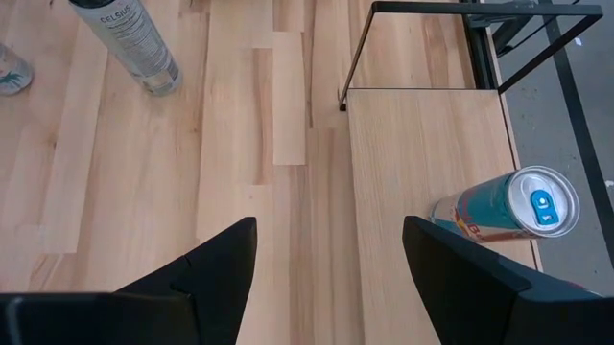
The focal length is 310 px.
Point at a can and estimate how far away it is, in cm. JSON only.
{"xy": [523, 205], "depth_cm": 22.2}
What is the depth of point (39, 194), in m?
0.380
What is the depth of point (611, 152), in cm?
139.1
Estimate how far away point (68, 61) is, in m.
0.429
